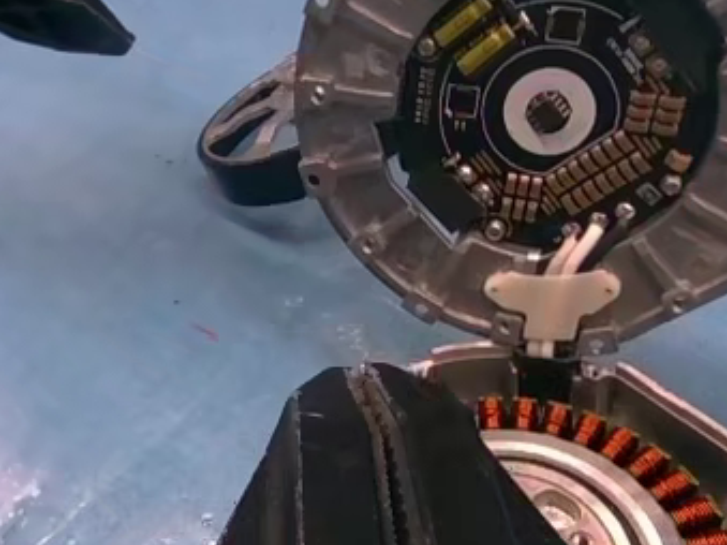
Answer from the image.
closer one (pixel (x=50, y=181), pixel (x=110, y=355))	pixel (x=110, y=355)
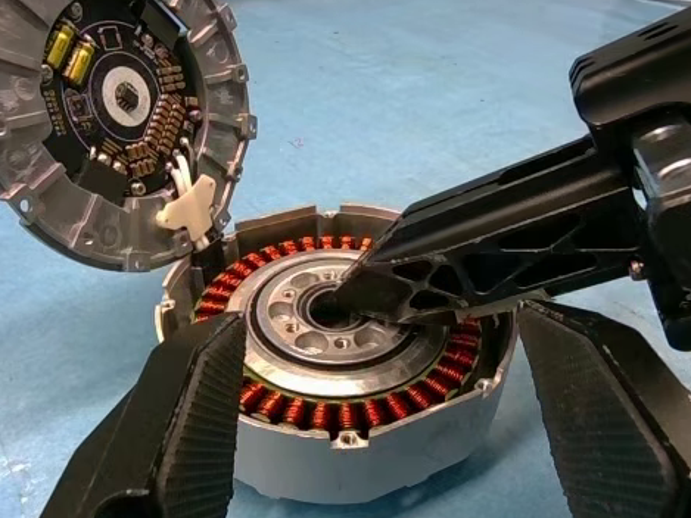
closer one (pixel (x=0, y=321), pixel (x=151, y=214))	pixel (x=151, y=214)
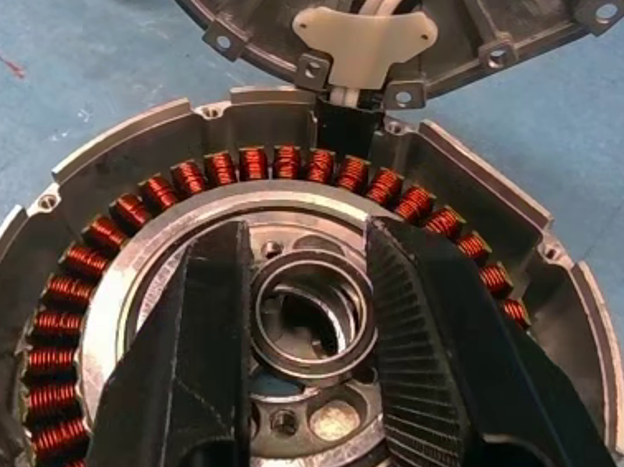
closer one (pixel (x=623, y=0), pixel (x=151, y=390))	pixel (x=151, y=390)
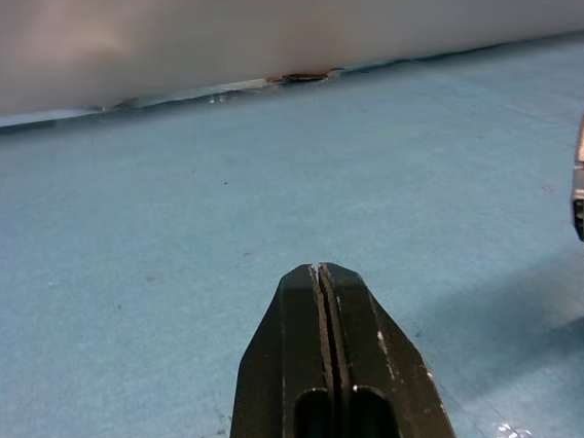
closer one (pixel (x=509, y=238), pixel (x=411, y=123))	pixel (x=509, y=238)
